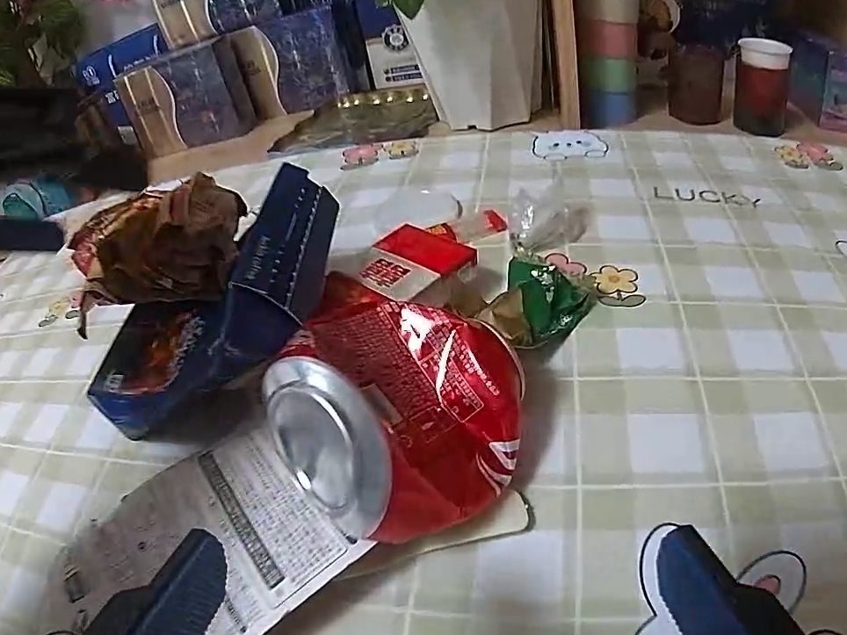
> Is the crushed red can small enough across to fit a 4 centimetres opening?
No.
> Which one is more in the foreground, the paper at (284,549) or the blue carton at (177,350)?
The paper.
> Calculate the distance from the blue carton at (177,350) to the crushed red can at (372,442). Spell it out.
Seventeen centimetres.
